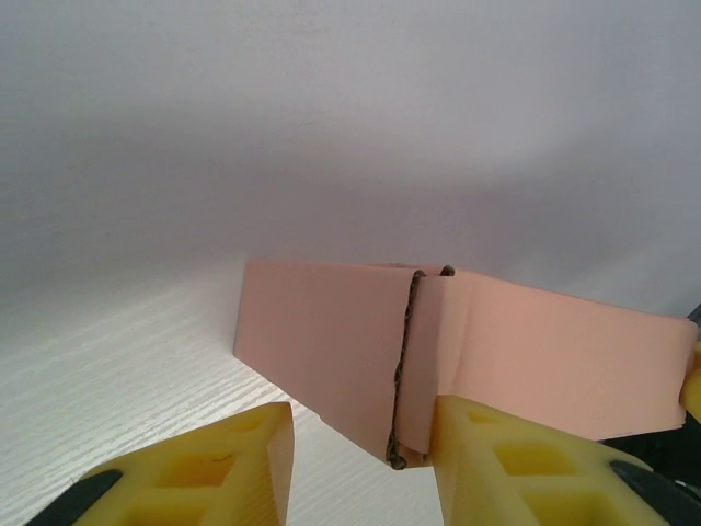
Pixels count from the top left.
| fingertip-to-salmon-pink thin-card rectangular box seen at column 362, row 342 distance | 1.8 centimeters |
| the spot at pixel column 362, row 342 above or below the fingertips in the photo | above |
